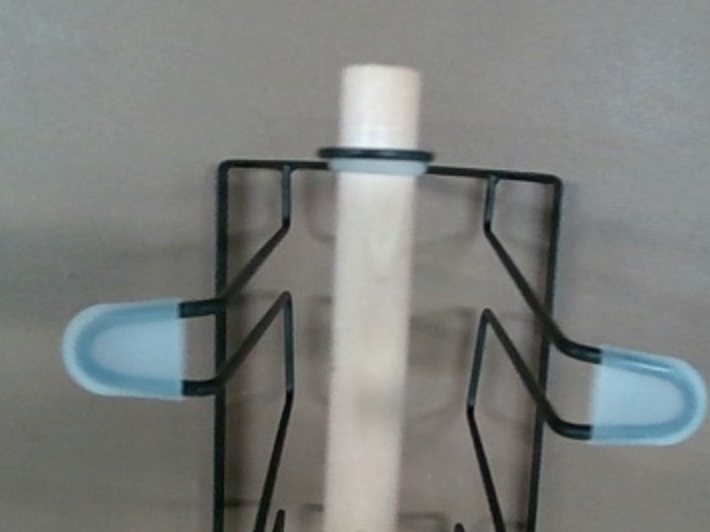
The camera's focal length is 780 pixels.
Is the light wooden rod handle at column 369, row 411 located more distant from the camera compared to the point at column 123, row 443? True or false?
false

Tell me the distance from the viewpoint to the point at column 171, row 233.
31 centimeters

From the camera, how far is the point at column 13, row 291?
32 centimeters

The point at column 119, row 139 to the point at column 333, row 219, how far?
9 centimeters

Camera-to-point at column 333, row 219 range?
31 centimeters

